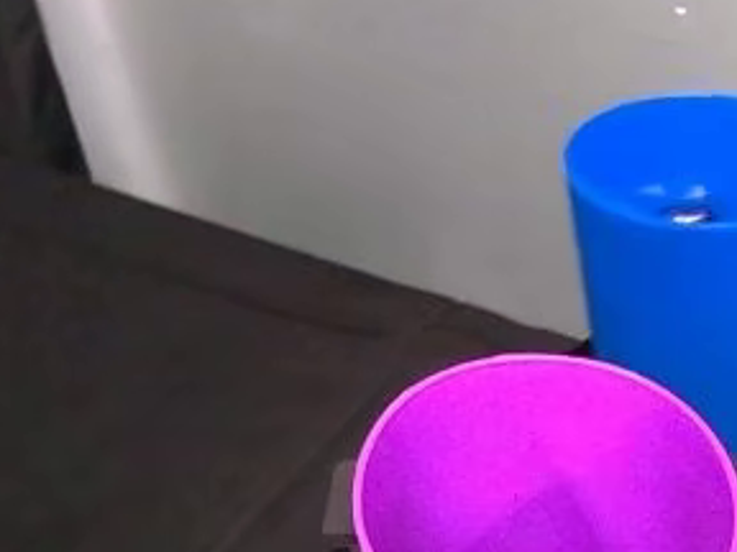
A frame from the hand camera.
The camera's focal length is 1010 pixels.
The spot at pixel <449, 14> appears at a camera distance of 74.4 cm.
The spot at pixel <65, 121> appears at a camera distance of 95.0 cm.
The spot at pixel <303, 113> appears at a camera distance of 89.6 cm.
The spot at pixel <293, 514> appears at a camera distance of 38.7 cm.
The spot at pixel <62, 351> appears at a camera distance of 48.0 cm.
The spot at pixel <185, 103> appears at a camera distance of 98.4 cm.
